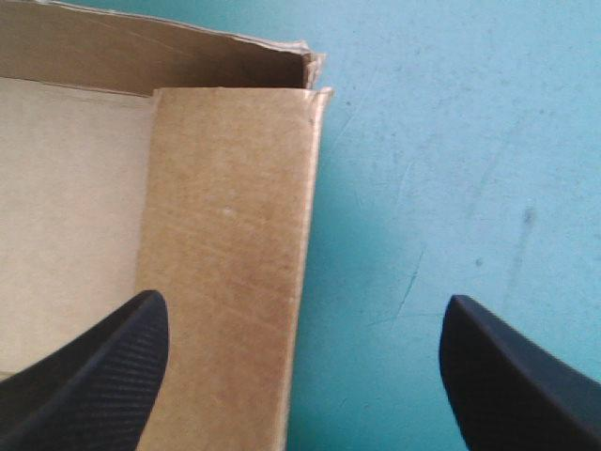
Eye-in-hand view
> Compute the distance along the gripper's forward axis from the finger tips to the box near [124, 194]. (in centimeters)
14.9 cm in the pointing direction.
